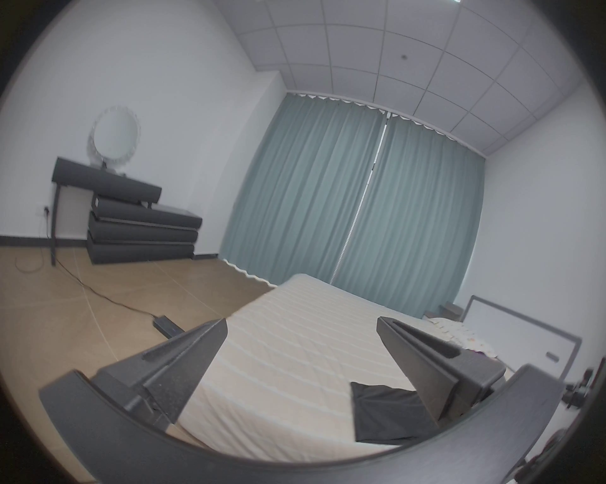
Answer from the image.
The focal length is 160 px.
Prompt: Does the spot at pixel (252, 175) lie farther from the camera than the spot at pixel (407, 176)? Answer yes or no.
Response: Yes.

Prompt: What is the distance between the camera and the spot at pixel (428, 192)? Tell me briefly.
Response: Approximately 1.70 m.

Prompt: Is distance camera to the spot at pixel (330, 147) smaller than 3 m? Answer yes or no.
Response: Yes.

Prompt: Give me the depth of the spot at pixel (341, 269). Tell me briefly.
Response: Around 1.92 m.

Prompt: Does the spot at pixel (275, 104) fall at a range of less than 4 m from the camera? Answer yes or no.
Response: Yes.

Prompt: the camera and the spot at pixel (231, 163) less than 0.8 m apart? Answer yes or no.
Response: No.

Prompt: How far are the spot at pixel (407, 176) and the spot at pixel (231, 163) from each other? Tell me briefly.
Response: roughly 2.24 m

